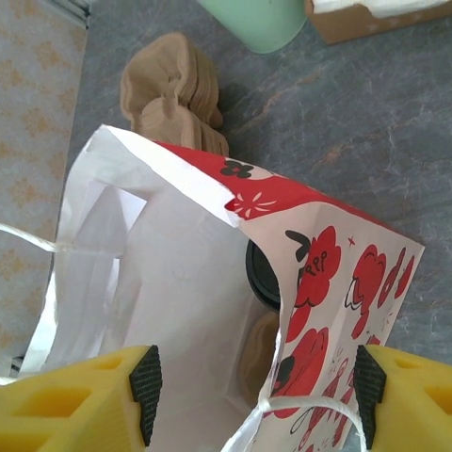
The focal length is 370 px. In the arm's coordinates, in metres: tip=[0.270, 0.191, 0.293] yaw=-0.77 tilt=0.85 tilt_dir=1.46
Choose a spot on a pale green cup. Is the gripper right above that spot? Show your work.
Pale green cup: pixel (266, 24)
Where the gripper would land: (439, 311)
Error right in the image ≈ -0.143 m
Error up in the image ≈ 0.315 m
Image right, in the arm's axes = (cos(yaw), sin(yaw)) = (cos(-0.77), sin(-0.77)) = (0.718, -0.696)
Image up, in the arm's axes = (-sin(yaw), cos(yaw)) = (0.696, 0.718)
Move = error right × image right + error up × image up = -0.143 × (0.718, -0.696) + 0.315 × (0.696, 0.718) = (0.117, 0.326) m
New position = tip + move = (0.270, 0.191) + (0.117, 0.326) = (0.387, 0.517) m
Distance to move = √(0.117² + 0.326²) = 0.346 m
Lined up (within 0.02 m)? 0.346 ≥ 0.02, so no
